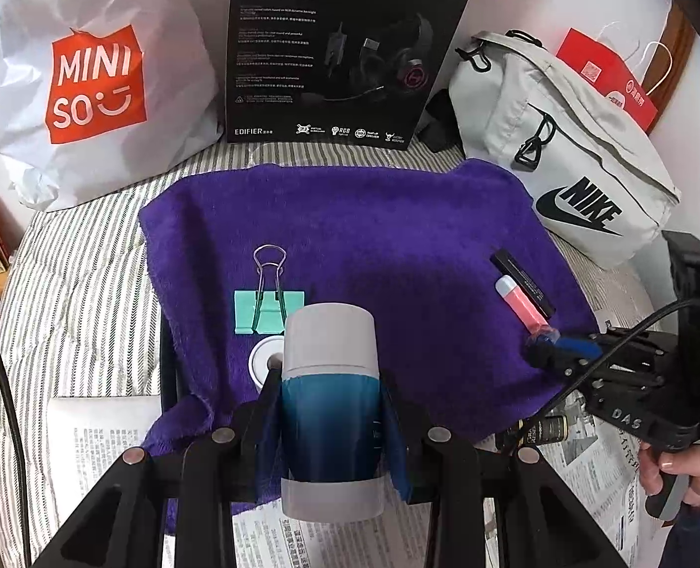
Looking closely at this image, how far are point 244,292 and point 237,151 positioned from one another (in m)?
0.189

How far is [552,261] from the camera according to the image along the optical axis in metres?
0.254

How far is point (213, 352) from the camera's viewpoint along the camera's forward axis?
6.14 inches

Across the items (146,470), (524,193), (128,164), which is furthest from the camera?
(524,193)

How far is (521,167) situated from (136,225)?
1.257 feet

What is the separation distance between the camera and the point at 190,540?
0.037m

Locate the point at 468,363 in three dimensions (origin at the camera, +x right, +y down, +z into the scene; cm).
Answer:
(8.5, 5.6, 19.9)

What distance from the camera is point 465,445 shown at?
0.071 metres

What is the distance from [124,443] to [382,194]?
26.3 centimetres

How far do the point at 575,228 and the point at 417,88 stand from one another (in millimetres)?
254

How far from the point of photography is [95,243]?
0.187 m

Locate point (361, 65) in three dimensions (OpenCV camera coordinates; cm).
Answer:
(1.5, -21.1, 23.8)

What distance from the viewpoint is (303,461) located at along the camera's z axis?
85 mm

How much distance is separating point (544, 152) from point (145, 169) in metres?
0.398

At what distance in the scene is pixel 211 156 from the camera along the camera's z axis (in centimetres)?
26.7

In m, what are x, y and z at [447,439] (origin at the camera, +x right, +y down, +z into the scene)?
(0.028, 0.043, 0.075)

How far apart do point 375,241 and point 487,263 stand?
108 millimetres

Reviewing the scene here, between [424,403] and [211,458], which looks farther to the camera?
[424,403]

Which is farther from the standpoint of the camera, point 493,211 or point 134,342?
point 493,211

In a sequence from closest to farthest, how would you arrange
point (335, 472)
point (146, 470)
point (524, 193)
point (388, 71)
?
point (146, 470), point (335, 472), point (388, 71), point (524, 193)

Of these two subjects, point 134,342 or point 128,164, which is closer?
point 134,342

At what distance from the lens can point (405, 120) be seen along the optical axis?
30.6 cm

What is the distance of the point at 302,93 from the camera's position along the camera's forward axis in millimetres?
254
